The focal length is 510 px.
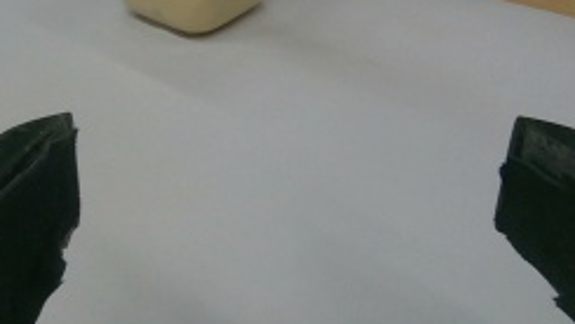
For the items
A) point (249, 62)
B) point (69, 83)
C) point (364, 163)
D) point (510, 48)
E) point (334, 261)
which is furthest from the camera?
point (510, 48)

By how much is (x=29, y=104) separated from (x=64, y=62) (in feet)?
0.146

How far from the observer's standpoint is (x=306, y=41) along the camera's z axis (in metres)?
0.327

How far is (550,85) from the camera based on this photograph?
302 millimetres

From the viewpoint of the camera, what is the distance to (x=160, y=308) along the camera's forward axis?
182 mm

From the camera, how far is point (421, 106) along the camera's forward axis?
281mm

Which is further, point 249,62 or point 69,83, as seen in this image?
point 249,62

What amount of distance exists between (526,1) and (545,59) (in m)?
0.137

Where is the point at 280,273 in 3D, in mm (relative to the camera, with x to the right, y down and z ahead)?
(-3, 41, 197)

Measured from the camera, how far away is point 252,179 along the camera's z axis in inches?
9.14

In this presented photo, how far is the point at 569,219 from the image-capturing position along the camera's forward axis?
8.1 centimetres

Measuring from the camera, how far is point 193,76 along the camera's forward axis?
292 mm

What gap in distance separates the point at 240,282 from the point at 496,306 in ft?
0.299

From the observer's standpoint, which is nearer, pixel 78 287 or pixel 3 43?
pixel 78 287

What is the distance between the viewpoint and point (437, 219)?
221 millimetres

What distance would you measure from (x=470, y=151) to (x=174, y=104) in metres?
0.151

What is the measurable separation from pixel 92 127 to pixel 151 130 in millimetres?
30

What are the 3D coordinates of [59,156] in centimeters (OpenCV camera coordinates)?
(-3.7, -0.1, 8.0)

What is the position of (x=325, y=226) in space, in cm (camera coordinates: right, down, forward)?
(1.5, 2.6, 21.5)

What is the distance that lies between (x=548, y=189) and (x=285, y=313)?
0.119 m

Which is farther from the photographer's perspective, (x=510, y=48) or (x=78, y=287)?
(x=510, y=48)

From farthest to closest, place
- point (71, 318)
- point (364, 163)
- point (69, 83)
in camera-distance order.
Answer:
point (69, 83) → point (364, 163) → point (71, 318)

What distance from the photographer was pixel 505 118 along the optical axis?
27.6 cm
